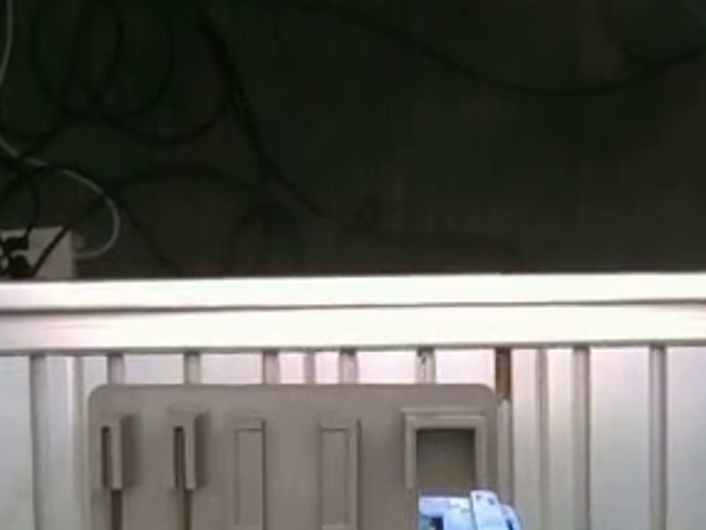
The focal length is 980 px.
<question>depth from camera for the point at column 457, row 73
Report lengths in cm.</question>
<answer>The point at column 457, row 73 sits about 135.8 centimeters away.</answer>
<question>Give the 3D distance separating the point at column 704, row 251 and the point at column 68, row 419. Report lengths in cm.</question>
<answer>That's roughly 103.9 centimeters.</answer>
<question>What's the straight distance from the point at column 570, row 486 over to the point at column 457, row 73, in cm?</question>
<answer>The distance is about 94.3 centimeters.</answer>
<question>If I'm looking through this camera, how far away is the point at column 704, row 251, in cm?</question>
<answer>Depth: 132.8 centimeters.</answer>
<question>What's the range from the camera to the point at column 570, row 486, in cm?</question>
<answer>It's roughly 49.2 centimeters from the lens.</answer>
